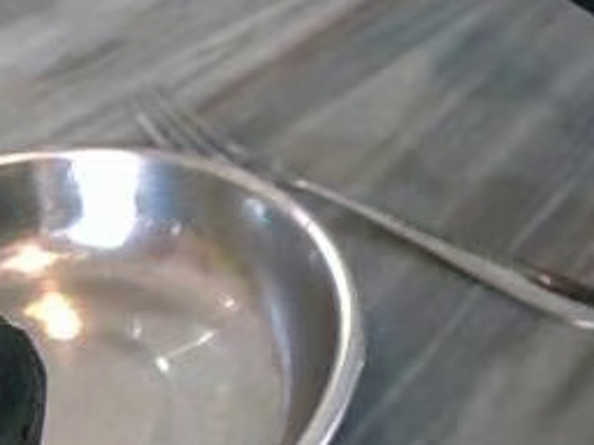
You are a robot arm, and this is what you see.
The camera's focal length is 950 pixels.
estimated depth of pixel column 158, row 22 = 41 centimeters
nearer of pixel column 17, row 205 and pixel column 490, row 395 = pixel column 490, row 395
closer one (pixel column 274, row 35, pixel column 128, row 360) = pixel column 128, row 360
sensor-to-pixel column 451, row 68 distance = 36 centimeters
